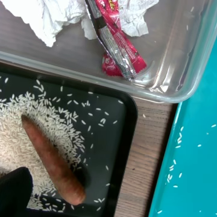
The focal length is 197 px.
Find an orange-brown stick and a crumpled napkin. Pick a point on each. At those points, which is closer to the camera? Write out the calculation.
Orange-brown stick: at (50, 159), depth ~ 22.9 cm
Crumpled napkin: at (47, 15), depth ~ 19.9 cm
Compare the depths: 19.9 < 22.9
Closer: crumpled napkin
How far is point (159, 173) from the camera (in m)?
0.26
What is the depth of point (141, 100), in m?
0.26
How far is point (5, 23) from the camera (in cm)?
23.7
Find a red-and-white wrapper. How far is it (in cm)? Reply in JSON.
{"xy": [116, 51], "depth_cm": 20.3}
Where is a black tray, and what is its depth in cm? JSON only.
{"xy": [114, 132], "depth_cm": 25.4}
